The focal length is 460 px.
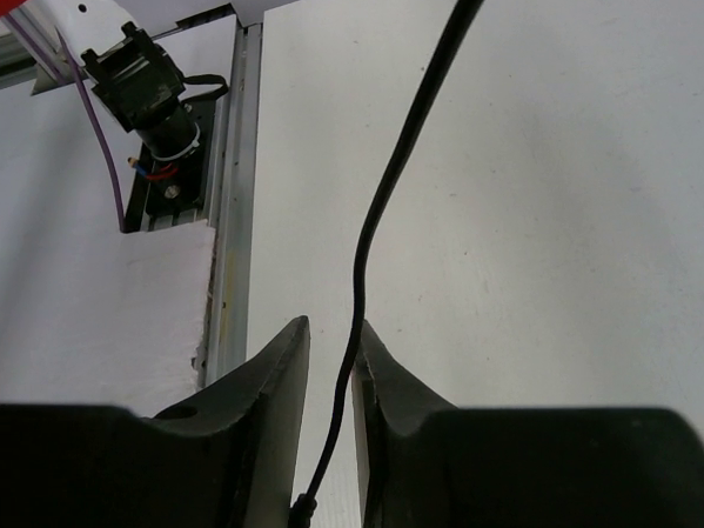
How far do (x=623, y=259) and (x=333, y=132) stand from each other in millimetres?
321

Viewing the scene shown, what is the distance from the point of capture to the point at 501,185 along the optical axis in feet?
1.40

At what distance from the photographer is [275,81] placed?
610 millimetres

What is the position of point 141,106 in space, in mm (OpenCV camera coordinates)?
(-217, -162, 474)

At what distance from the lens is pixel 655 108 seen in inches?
16.92

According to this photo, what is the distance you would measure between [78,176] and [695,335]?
69.0cm

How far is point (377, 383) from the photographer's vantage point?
0.09 meters

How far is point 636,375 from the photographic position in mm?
309

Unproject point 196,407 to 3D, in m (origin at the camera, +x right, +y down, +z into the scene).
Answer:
(-0.026, 0.024, 0.076)

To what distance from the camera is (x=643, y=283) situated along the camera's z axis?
1.125 ft

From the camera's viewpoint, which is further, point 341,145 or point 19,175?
point 19,175

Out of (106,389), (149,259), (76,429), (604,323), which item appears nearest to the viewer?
(76,429)

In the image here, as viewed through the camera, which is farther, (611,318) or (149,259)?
(149,259)

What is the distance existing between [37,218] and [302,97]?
0.37 m

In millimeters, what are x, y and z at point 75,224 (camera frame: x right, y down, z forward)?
(-337, -49, 556)

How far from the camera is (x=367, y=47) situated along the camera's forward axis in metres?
0.60

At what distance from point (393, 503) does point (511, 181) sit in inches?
16.07

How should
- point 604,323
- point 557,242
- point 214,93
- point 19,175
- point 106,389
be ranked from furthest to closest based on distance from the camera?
point 19,175 > point 214,93 > point 106,389 > point 557,242 > point 604,323

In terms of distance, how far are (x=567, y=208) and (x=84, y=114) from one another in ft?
2.24

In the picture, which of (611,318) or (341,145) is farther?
(341,145)

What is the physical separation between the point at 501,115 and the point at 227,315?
13.31 inches

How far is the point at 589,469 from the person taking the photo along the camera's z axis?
1.22 inches

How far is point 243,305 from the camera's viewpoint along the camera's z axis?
42.7 cm
